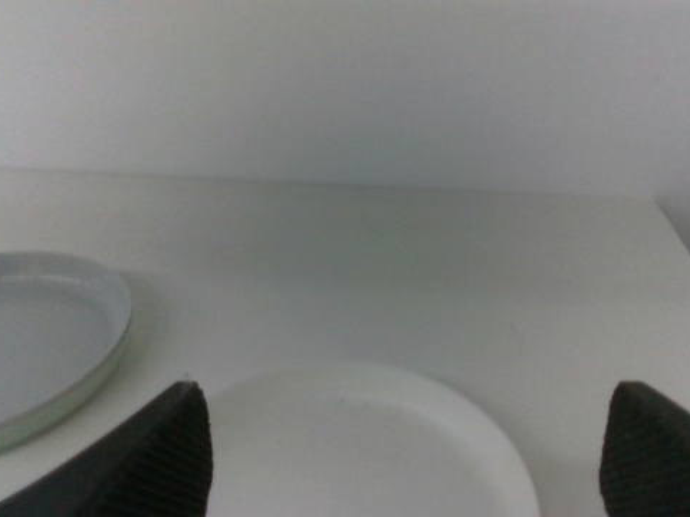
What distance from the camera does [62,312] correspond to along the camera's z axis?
44.0 cm

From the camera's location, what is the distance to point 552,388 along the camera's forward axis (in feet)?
1.25

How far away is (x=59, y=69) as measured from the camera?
2.033ft

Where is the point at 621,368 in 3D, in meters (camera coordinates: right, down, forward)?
(0.171, 0.068, 0.398)

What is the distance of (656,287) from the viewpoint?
48.3 cm

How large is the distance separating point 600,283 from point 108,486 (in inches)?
18.18

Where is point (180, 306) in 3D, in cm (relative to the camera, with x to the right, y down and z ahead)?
(-11.4, 3.3, 45.5)

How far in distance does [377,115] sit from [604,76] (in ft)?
0.67

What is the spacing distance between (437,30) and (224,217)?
24.9cm

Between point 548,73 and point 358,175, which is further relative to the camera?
point 358,175

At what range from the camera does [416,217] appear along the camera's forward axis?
1.924ft

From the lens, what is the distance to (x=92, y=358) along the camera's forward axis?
0.40m

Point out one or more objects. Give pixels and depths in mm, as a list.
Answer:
- white bowl (360, 445): 335 mm
- grey bowl (6, 345): 409 mm

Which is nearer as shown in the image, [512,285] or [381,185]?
[512,285]

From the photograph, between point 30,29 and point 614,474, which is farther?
point 30,29

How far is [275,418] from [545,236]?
313mm

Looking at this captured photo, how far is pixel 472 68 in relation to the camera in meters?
0.58

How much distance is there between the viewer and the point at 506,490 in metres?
0.30
